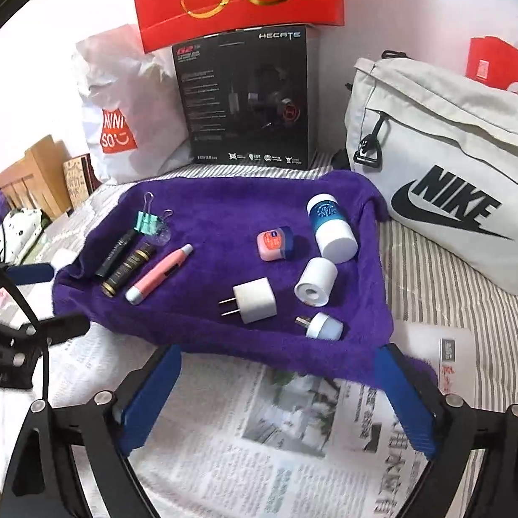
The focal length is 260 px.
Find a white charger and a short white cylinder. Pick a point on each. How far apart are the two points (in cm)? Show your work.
White charger: at (256, 301), depth ≈ 19.9 cm
Short white cylinder: at (317, 280), depth ≈ 20.4 cm
Gap in the image plane ≈ 5.0 cm
Depth gap = 20.4 − 19.9 = 0.5 cm
Total distance = √(gap in the image plane² + depth gap²) = √(5.0² + 0.5²) = 5.0 cm
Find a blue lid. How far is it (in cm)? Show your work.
Position in the image: (289, 239)
Edge pixels: (285, 226), (289, 257)
Apparent span = √((289 − 285)² + (257 − 226)²) = 31 px
Real span ≈ 3.2 cm
Distance from the camera = focal length × real span / apparent span = 260 × 3.2 / 31 = 26.8 cm
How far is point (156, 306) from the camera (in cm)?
23.1
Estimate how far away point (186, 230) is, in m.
0.301
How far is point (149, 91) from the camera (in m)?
0.293
